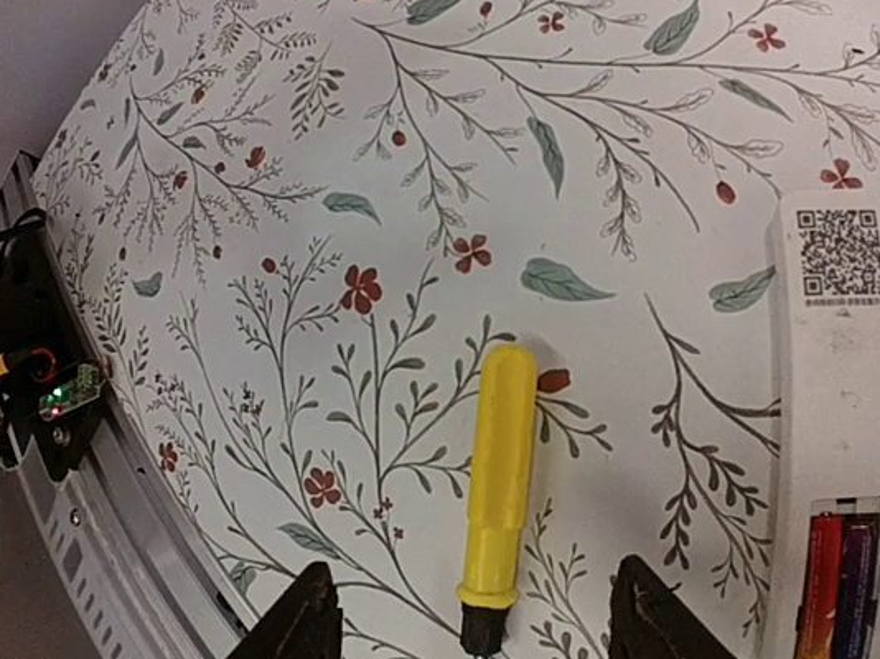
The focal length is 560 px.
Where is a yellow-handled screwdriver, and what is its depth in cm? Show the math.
Position in the image: (500, 475)
Edge pixels: (468, 499), (526, 505)
Span in the image = sqrt((526 - 468)^2 + (505 - 499)^2) = 58 px
Actual span: about 1.7 cm
Distance from the camera = focal length * actual span / span in the image = 560 * 1.7 / 58 = 16.4 cm
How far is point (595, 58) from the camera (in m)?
0.200
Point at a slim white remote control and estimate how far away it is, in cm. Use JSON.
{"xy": [839, 384], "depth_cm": 12.7}
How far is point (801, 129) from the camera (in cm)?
16.5
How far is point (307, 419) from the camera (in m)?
0.209
